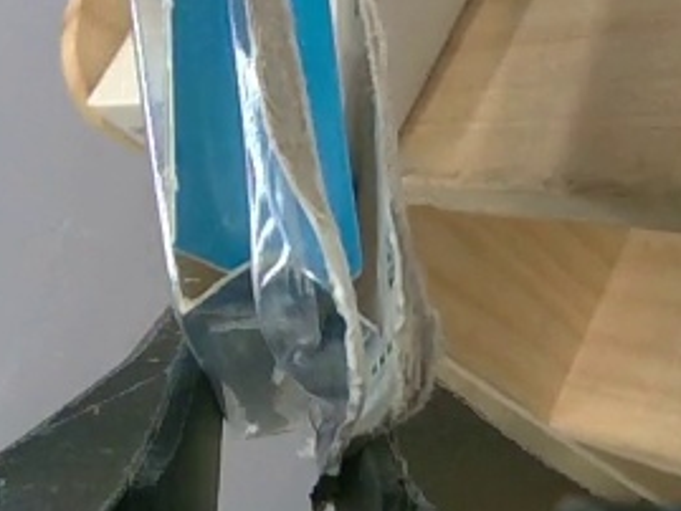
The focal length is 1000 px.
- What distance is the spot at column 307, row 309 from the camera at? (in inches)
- 3.7 inches.
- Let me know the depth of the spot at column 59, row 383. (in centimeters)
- 72.3 centimeters.
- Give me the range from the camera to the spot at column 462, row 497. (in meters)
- 0.076 meters.
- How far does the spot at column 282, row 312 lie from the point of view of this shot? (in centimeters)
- 9.5 centimeters.
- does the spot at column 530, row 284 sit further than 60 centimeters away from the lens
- No.
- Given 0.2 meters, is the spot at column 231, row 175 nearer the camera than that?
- Yes.
